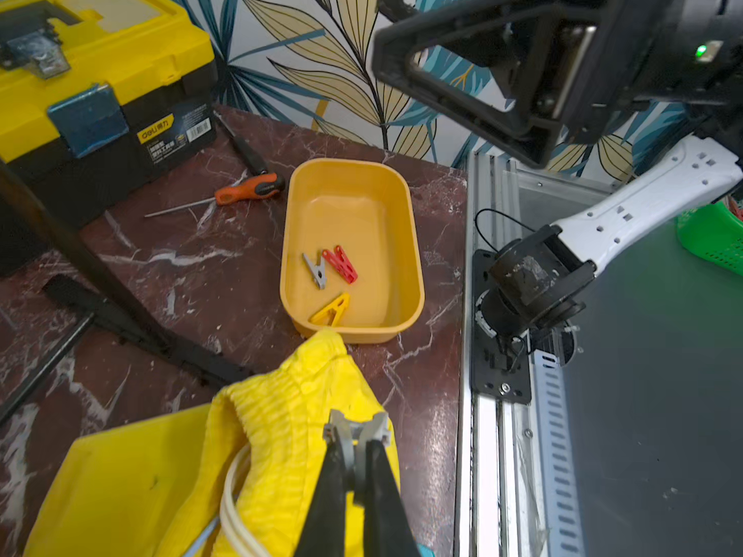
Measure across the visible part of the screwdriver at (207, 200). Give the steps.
True size ≈ 18.6 cm
Edge pixels: (144, 216), (277, 183)
Apparent size = √((277 - 144)² + (216 - 183)²) = 137 px
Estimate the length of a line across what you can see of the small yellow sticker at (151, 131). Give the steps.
True size ≈ 5.0 cm
Edge pixels: (139, 138), (173, 119)
Apparent size = √((173 - 139)² + (138 - 119)²) = 39 px
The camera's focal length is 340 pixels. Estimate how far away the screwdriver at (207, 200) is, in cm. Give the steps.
Distance from the camera = focal length × true size / apparent size = 340 × 18.6 / 137 = 46.2 cm
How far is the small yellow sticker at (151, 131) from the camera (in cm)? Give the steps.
Distance from the camera = focal length × true size / apparent size = 340 × 5.0 / 39 = 43.6 cm
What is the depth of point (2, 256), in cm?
38.4
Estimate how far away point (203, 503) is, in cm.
20.2
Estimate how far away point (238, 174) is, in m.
0.54
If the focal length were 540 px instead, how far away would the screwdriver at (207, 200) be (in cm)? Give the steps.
Distance from the camera = focal length × true size / apparent size = 540 × 18.6 / 137 = 73.3 cm
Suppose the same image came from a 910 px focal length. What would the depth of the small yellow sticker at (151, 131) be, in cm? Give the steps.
Distance from the camera = focal length × true size / apparent size = 910 × 5.0 / 39 = 116.7 cm
